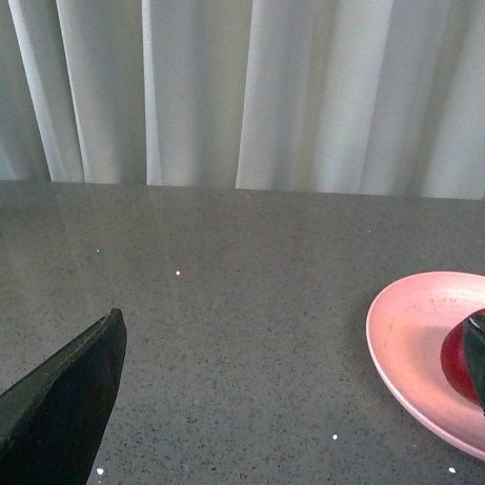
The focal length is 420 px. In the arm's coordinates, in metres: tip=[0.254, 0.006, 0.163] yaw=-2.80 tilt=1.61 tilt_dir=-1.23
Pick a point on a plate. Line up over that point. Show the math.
Plate: pixel (415, 311)
Spot straight below the gripper: below the picture
Offset right in the picture ≈ 0.176 m
Offset up in the picture ≈ 0.287 m
Picture right, in the arm's axes = (cos(yaw), sin(yaw)) = (cos(-2.80), sin(-2.80)) = (-0.942, -0.335)
Picture up, in the arm's axes = (-sin(yaw), cos(yaw)) = (0.335, -0.942)
Move = offset right × picture right + offset up × picture up = 0.176 × (-0.942, -0.335) + 0.287 × (0.335, -0.942) = (-0.070, -0.329) m
New position = tip + move = (0.254, 0.006) + (-0.070, -0.329) = (0.184, -0.323) m
Distance to move = √((-0.070)² + (-0.329)²) = 0.336 m
Lined up already (within 0.02 m)? 0.336 ≥ 0.02, so no
